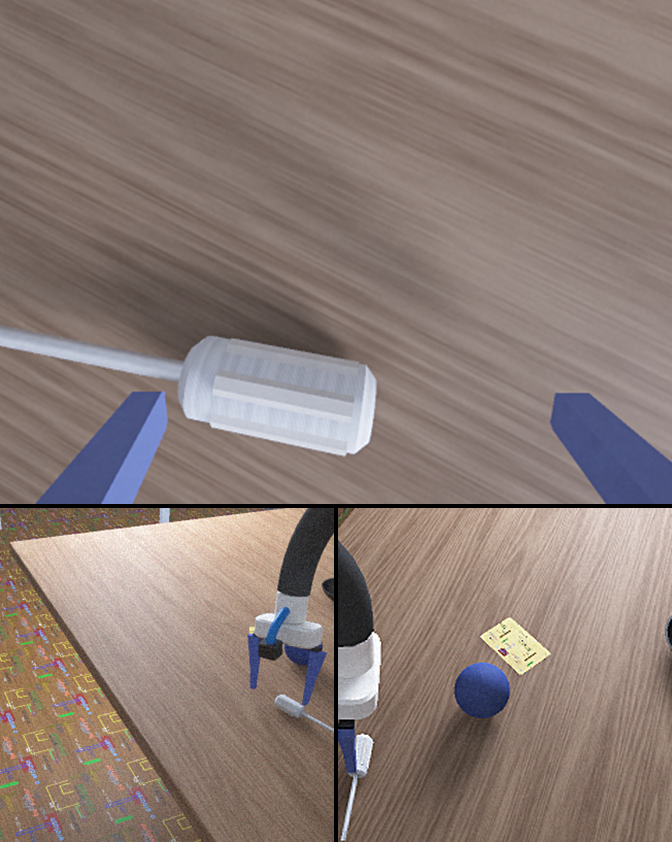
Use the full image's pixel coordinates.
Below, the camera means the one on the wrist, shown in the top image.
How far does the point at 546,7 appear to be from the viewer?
10.7cm

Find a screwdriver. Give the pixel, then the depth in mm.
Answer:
(232, 383), 103 mm

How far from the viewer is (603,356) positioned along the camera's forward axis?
117mm

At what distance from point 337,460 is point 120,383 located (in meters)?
0.068

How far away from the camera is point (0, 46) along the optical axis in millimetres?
118

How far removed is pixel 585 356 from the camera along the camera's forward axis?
0.384 ft

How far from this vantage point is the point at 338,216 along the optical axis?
11.7 cm

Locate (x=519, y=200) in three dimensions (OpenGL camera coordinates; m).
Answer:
(0.047, 0.013, -0.113)

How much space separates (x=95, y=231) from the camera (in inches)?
4.86

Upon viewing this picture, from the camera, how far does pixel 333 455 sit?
0.414 ft

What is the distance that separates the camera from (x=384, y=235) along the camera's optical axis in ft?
0.384

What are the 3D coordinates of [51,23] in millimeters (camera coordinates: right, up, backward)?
(-83, 66, -116)

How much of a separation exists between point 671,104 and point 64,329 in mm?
176
